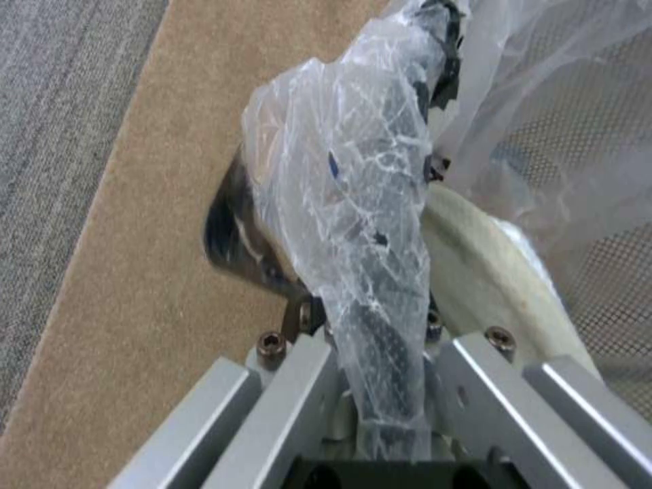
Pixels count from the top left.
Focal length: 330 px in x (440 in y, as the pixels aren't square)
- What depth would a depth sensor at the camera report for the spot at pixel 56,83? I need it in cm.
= 50.2
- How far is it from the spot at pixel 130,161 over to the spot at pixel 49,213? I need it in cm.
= 11.2
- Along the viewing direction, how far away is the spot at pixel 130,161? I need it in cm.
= 48.6
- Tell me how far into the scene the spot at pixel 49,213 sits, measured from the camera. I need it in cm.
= 44.7
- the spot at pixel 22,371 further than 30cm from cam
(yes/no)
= Yes
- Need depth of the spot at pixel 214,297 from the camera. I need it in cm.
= 45.4
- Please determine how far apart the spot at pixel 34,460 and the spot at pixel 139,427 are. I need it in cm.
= 10.6
